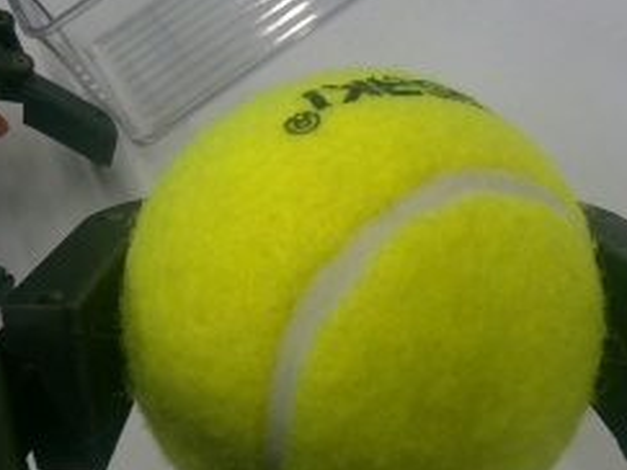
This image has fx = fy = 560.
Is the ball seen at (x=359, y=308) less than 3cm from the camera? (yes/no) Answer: No.
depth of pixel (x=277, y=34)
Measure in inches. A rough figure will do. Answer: 11
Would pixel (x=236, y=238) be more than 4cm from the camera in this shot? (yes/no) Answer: Yes.
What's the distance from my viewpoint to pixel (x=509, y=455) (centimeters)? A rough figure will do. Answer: 6
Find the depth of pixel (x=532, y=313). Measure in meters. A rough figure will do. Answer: 0.06
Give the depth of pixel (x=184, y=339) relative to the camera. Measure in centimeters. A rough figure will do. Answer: 6
